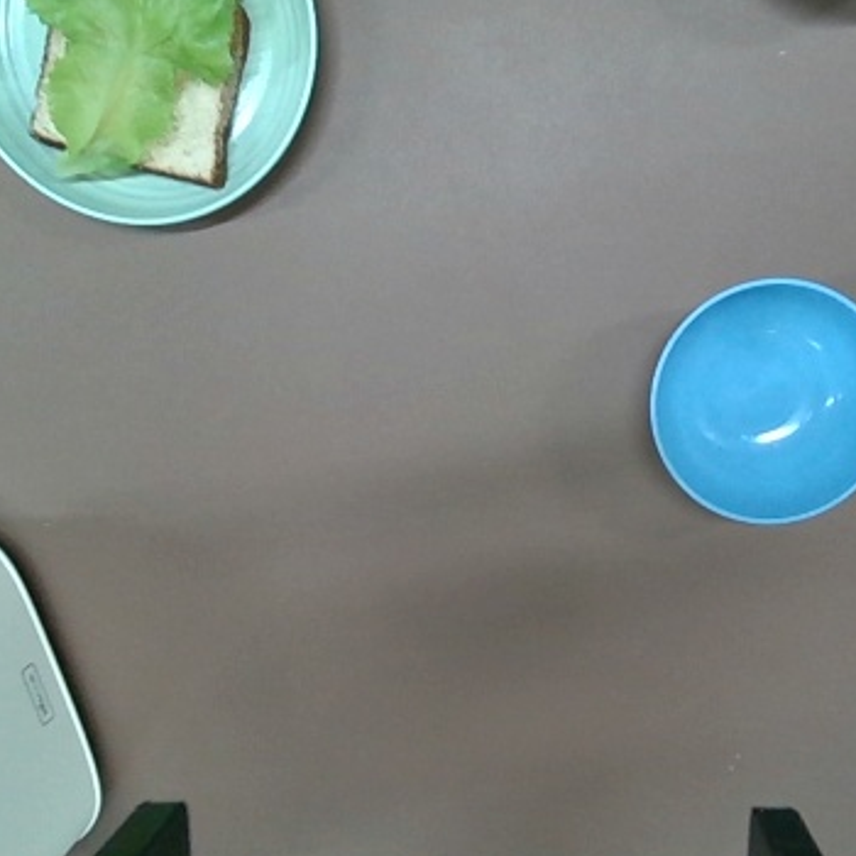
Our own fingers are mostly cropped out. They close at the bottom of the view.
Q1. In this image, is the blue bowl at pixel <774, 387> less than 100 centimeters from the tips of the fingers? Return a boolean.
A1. True

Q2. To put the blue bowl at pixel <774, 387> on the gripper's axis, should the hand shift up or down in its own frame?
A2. Up

